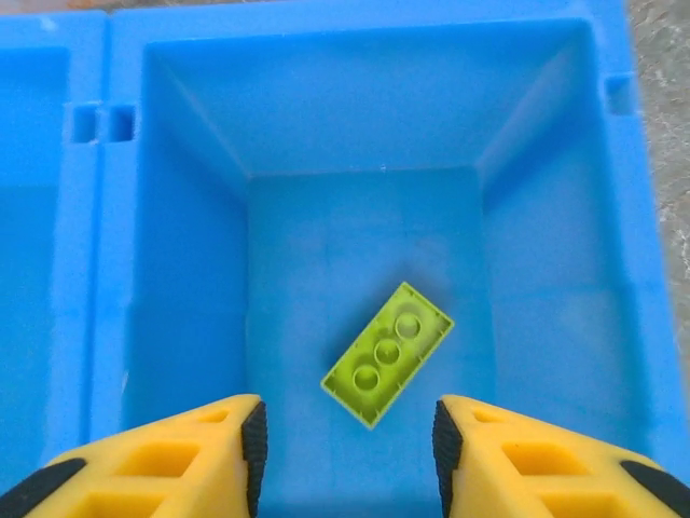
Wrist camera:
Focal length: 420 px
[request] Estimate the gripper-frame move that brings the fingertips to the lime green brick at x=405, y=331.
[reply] 2.7 cm right, 4.9 cm down, 9.8 cm forward
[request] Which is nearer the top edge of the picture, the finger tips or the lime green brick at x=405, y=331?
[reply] The lime green brick at x=405, y=331
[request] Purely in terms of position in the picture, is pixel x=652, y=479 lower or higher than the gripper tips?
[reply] Lower
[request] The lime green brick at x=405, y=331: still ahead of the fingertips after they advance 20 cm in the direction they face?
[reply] No
